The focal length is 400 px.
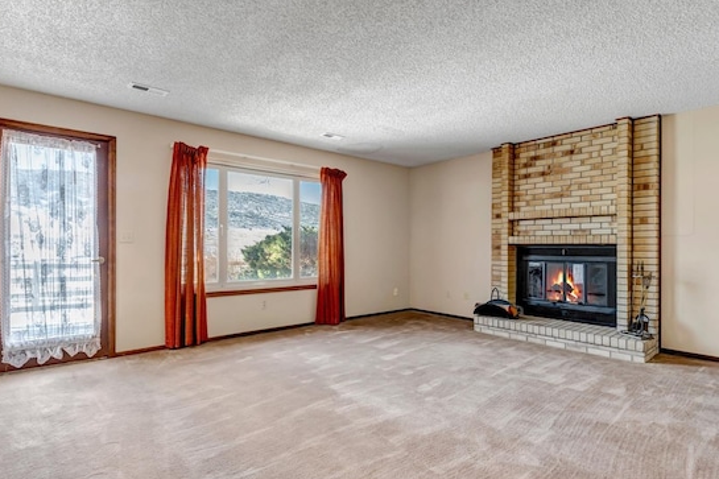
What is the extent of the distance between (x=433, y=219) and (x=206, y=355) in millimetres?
4193

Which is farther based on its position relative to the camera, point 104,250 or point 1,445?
point 104,250

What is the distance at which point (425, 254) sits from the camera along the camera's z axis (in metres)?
6.97

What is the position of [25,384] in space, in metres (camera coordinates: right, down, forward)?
(-2.76, 1.20, 3.25)

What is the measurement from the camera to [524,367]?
3.85 m

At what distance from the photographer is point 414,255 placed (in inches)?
282

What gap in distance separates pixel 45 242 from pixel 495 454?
4.14m

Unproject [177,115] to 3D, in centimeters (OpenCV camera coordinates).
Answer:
(-199, -135, 437)

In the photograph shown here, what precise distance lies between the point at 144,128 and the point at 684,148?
18.8ft

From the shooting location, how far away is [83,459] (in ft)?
6.93

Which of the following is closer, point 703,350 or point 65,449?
point 65,449

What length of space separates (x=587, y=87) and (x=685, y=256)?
215 cm

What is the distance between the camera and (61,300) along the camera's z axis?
3.78 m

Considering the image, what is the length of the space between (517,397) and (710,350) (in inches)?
101

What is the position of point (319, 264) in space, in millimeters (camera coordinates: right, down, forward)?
(-581, 366, 5858)

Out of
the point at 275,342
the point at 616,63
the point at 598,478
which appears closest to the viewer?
the point at 598,478

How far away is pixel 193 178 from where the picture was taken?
461cm

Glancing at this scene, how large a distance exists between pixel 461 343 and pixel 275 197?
120 inches

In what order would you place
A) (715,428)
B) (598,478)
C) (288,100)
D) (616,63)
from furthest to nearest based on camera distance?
(288,100)
(616,63)
(715,428)
(598,478)

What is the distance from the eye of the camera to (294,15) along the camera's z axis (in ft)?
8.06

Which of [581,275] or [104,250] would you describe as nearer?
[104,250]

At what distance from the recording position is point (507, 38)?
276cm

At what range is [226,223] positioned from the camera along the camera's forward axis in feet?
16.5
